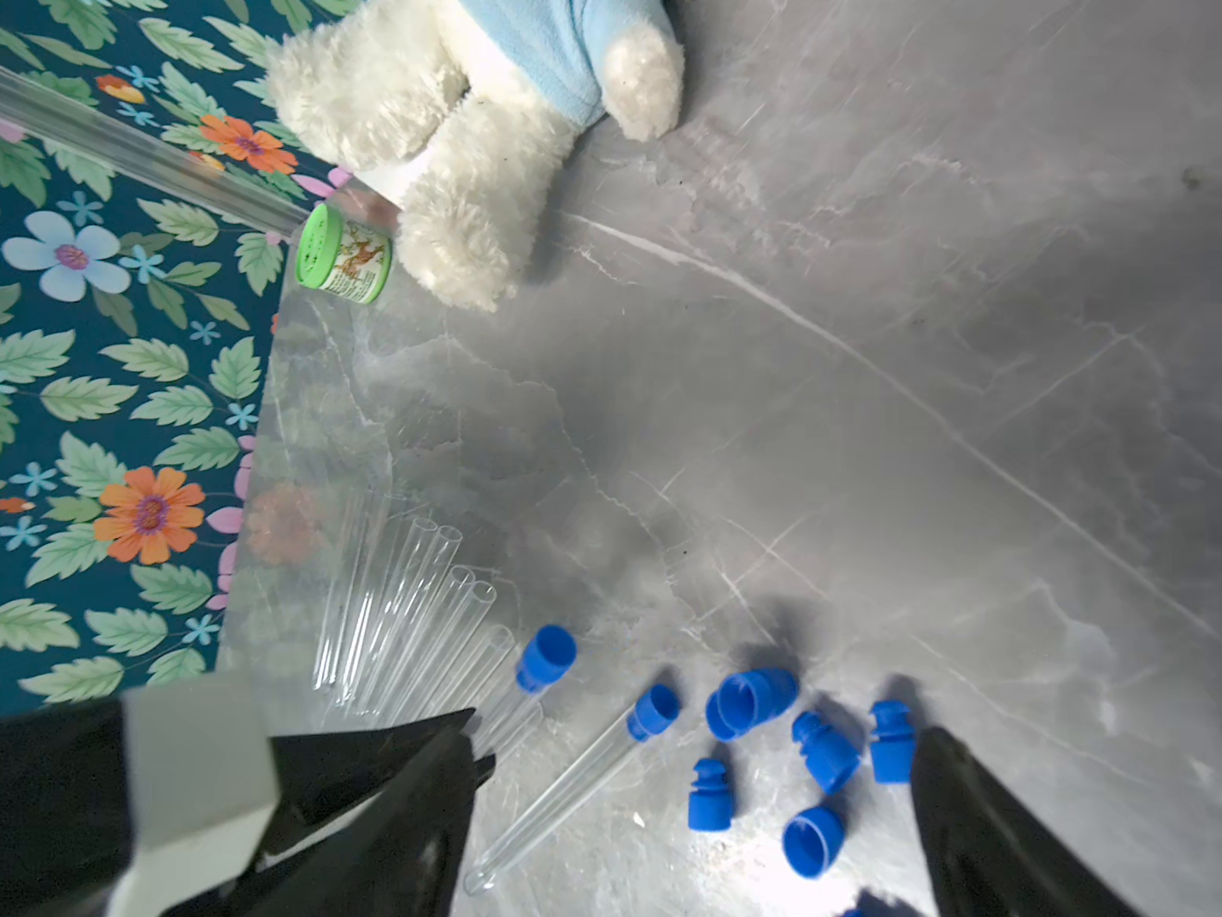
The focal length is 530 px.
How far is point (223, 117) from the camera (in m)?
0.570
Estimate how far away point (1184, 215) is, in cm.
14.4
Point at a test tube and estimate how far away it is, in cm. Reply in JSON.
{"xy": [650, 716], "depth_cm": 20.9}
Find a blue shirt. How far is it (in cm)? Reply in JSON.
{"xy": [556, 37], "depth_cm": 25.7}
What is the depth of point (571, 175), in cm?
32.5
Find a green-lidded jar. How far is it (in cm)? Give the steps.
Location: (342, 249)
Edge pixels: (300, 240), (389, 270)
Span in pixels = √((389 − 300)² + (270 − 240)²) = 94 px
Physical span ≈ 7.8 cm
Depth = focal length × physical span / span in pixels = 530 × 7.8 / 94 = 44.0 cm
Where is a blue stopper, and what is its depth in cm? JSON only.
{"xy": [833, 759], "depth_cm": 16.4}
